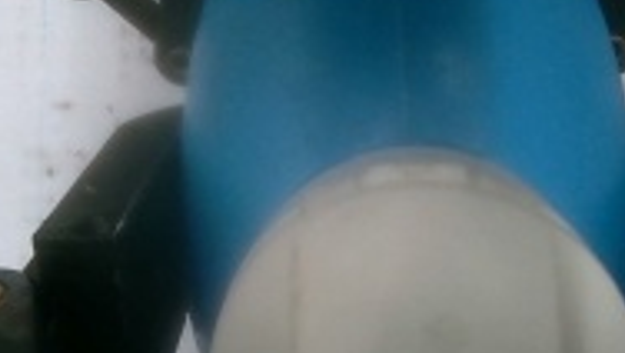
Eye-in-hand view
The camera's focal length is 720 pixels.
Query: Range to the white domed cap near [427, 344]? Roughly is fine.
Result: ~58 mm
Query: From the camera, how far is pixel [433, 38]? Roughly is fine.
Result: ~67 mm
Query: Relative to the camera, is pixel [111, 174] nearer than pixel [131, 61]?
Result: Yes
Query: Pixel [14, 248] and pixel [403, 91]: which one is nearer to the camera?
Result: Pixel [403, 91]
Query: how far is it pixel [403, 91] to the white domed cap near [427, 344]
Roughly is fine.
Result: ~23 mm
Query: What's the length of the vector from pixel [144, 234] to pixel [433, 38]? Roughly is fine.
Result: ~38 mm
